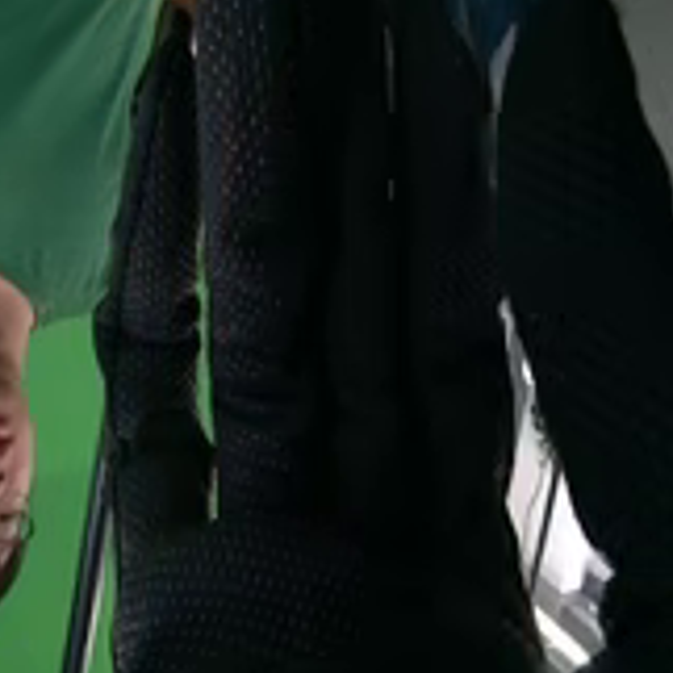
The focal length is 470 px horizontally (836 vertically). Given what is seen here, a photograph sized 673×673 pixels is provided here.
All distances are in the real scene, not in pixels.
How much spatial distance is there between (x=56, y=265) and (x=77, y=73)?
0.575 ft

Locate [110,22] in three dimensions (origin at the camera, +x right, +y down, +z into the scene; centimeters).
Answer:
(-30.6, -23.9, 60.9)

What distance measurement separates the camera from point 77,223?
26.44 inches

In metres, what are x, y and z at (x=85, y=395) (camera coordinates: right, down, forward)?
(-0.706, 0.093, 1.279)

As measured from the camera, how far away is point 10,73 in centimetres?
53.8

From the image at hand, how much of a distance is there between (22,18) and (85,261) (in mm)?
230

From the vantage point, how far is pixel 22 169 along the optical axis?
0.593 metres

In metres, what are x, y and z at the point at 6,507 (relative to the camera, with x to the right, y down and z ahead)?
(-0.467, 0.137, 0.635)

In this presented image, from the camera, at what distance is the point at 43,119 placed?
584 mm

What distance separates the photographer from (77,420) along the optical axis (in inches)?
50.06

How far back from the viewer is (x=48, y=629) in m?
1.332

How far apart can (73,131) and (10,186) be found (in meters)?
0.089

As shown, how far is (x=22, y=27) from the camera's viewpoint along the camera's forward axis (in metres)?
0.533

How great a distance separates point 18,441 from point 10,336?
0.086 meters

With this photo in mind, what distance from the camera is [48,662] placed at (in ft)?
4.452

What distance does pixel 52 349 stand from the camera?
118.9cm
